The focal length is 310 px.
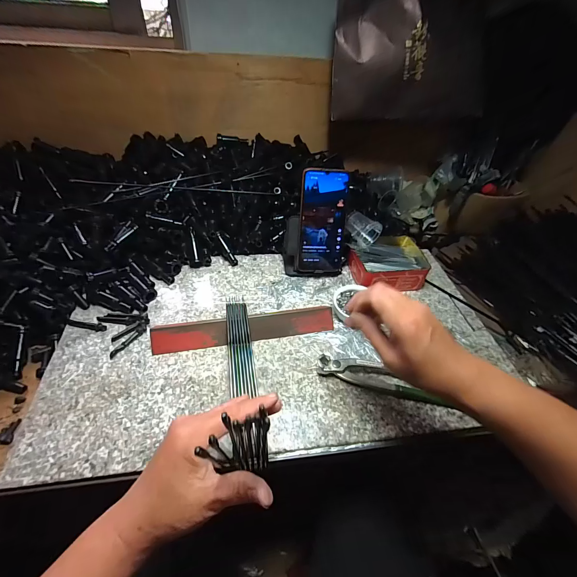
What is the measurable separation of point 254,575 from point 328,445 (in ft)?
0.713

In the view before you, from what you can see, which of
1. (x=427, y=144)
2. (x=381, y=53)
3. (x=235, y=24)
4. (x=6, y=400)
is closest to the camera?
(x=6, y=400)

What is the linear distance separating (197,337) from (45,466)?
0.205m

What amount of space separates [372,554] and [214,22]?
0.935 meters

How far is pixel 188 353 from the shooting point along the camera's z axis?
42.7 cm

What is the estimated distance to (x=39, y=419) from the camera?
0.353m

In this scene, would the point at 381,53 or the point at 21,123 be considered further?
the point at 21,123

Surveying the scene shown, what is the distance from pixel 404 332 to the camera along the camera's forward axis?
26.6cm

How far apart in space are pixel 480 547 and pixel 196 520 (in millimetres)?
821

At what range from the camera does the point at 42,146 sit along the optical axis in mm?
622

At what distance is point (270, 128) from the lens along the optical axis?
2.191 ft

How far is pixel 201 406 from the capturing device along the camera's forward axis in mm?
374

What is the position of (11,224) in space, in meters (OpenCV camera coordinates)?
(-0.434, -0.100, 0.478)

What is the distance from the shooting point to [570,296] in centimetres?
47.7

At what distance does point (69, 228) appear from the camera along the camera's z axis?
520 mm

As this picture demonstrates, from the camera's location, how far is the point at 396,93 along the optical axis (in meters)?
0.570

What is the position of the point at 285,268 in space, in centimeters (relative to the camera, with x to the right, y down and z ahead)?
(-0.5, -3.6, 55.9)

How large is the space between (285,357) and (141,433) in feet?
0.643

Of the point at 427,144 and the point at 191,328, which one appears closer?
the point at 191,328

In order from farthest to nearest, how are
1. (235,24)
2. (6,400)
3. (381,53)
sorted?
1. (235,24)
2. (381,53)
3. (6,400)

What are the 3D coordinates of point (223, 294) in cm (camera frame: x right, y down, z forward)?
(-10.9, 1.0, 51.1)

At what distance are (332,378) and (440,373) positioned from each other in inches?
6.87

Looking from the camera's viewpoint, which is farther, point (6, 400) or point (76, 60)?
point (76, 60)
